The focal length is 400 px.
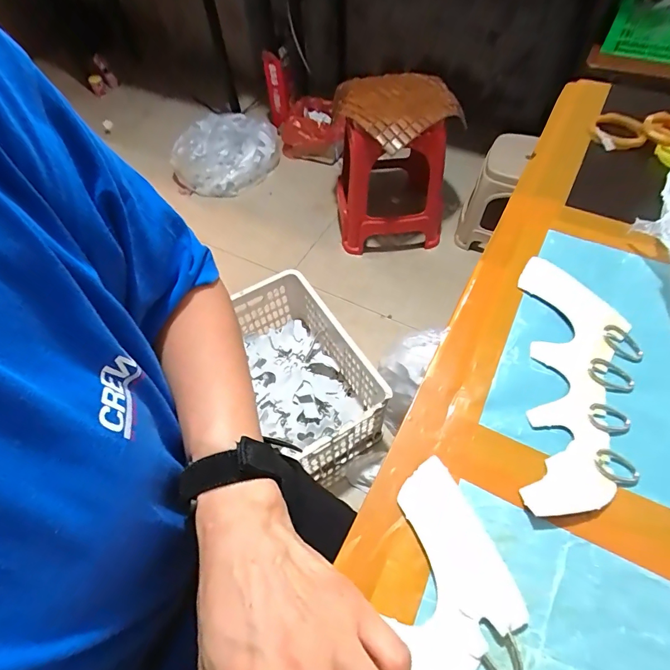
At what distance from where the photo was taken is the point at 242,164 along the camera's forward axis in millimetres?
1530

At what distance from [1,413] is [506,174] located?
4.108ft

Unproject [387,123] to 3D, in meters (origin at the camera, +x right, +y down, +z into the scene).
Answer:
(0.135, -0.541, 1.035)

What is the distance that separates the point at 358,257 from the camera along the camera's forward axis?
141.1cm

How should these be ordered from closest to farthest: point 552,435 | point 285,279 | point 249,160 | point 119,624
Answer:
point 119,624, point 552,435, point 285,279, point 249,160

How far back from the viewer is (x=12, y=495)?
157 millimetres

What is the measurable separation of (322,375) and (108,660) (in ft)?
2.873

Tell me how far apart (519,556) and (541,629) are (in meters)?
0.035

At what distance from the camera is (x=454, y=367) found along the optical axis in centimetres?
32.0

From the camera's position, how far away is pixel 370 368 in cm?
90.7

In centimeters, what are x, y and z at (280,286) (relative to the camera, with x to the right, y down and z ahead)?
(-14.4, -12.9, 107.1)

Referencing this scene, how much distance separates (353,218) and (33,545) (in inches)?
48.19

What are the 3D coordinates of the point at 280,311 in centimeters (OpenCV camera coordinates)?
(-15.6, -6.6, 114.7)

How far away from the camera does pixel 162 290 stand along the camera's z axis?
0.285 metres

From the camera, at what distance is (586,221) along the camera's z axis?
1.318 feet

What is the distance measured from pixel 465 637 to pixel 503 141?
1.395 meters

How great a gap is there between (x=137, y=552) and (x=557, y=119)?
2.003 ft

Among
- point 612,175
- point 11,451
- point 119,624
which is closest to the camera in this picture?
point 11,451

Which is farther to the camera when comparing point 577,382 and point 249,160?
point 249,160

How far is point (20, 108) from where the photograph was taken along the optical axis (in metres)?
0.174

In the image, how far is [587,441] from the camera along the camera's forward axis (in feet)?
0.913

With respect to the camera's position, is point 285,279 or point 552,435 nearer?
point 552,435

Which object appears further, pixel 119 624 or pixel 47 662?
pixel 119 624
